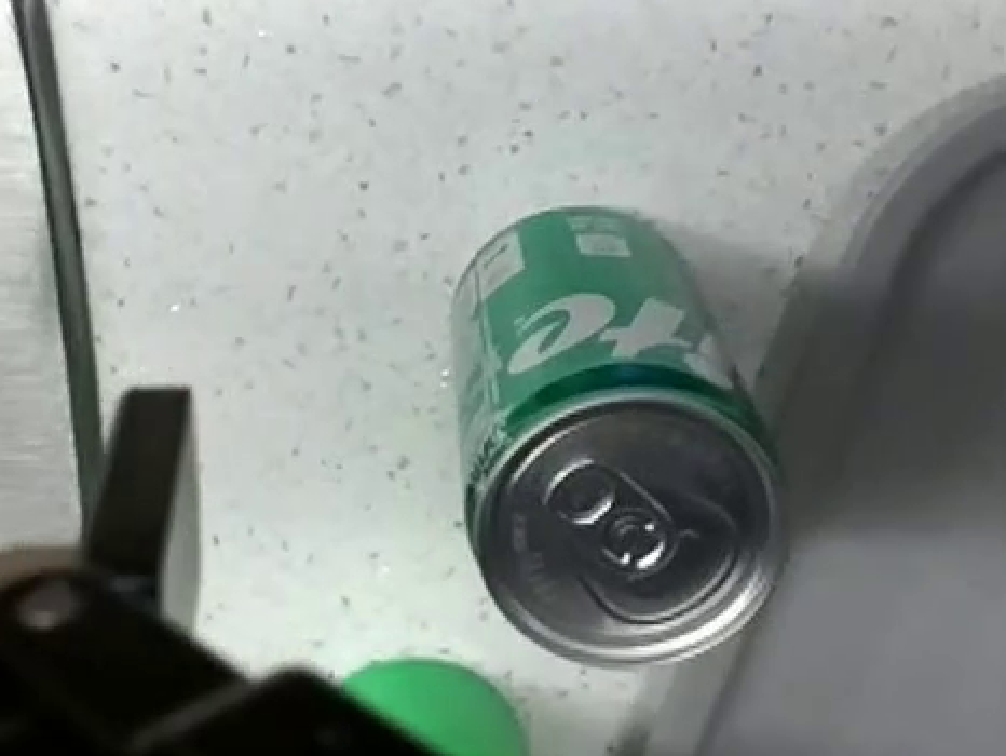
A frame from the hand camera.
Planning a pinch grasp: is the green can narrower than the 5.1 in finger gap?
Yes
